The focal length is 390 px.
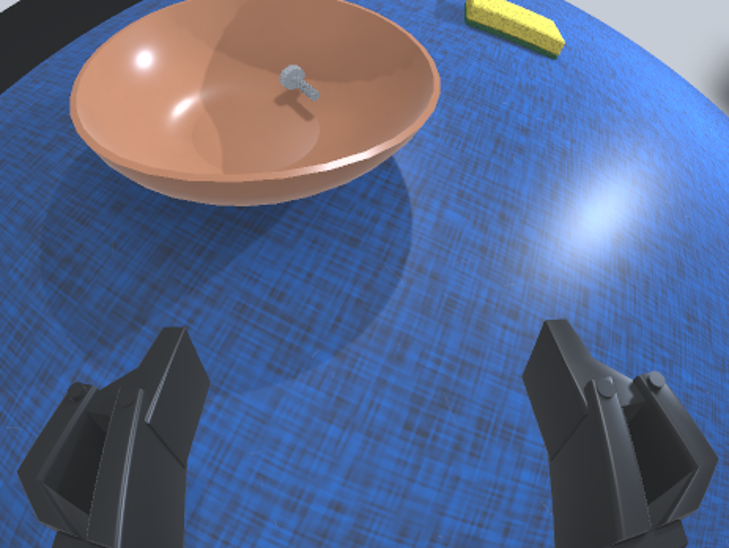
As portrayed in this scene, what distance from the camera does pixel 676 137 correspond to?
1.070 ft

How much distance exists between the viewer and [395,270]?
0.164m

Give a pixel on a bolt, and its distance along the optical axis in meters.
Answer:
(295, 79), 0.196 meters

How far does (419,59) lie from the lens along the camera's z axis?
171mm

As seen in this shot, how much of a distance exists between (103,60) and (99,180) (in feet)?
0.200

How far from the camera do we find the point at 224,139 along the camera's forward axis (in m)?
0.180

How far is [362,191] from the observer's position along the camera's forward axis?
0.600 feet

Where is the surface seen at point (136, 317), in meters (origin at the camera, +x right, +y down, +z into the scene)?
(-0.089, 0.017, 0.132)

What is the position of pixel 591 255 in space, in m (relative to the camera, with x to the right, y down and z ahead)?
(0.128, -0.010, 0.193)

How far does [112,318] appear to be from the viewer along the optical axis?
0.129 m

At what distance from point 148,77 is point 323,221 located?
5.09 inches

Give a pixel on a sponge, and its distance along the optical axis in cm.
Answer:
(512, 24), 31.2 cm

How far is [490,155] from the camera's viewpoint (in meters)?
0.217

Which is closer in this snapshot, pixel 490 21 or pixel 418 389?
pixel 418 389

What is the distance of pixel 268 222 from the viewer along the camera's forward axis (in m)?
0.164

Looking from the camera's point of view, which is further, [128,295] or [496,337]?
[496,337]

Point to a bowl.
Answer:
(235, 101)

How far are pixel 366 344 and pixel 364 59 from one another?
0.158m

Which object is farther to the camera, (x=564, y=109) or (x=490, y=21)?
(x=490, y=21)

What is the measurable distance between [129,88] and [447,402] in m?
0.211
